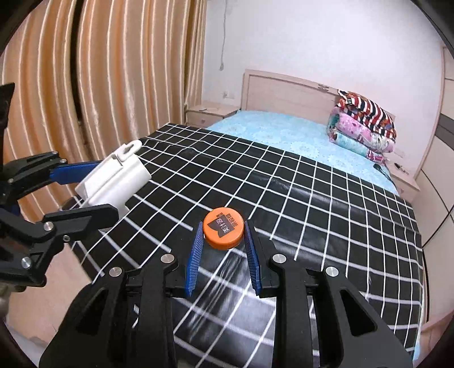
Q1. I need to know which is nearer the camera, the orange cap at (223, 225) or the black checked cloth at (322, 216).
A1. The orange cap.

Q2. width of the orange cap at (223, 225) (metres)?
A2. 0.028 m.

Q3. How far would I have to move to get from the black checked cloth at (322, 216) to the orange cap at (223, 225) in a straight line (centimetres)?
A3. 26.8 cm.

